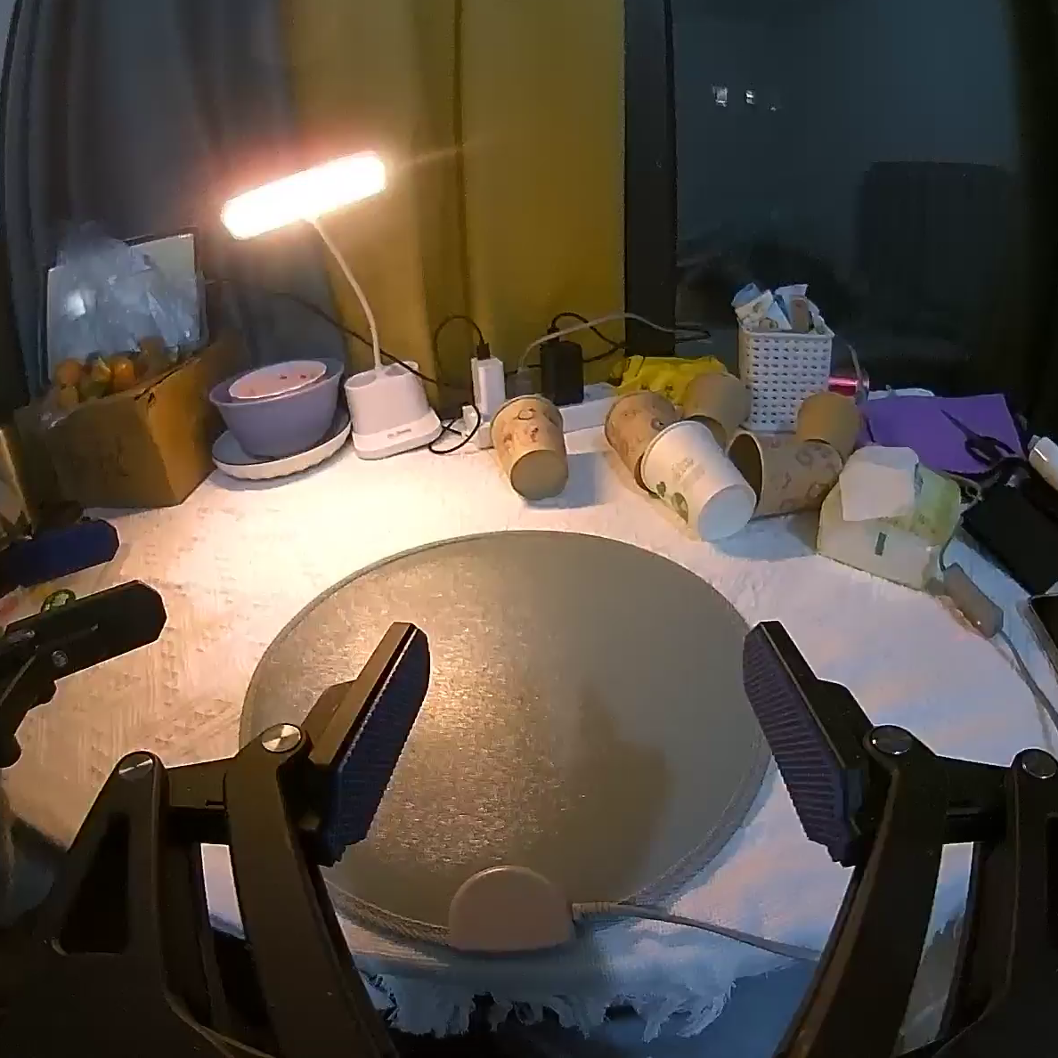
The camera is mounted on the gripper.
Prompt: The brown cup located at x=526, y=428 — how wide is it in reality? Tell me briefly.
Response: I'd say 64 mm.

Prompt: What's the camera's distance to the cardboard box located at x=135, y=449? Tell me briefly.
Response: It's roughly 434 mm from the lens.

Prompt: the depth at the white basket? Tell me briefly.
Response: It's about 561 mm away.

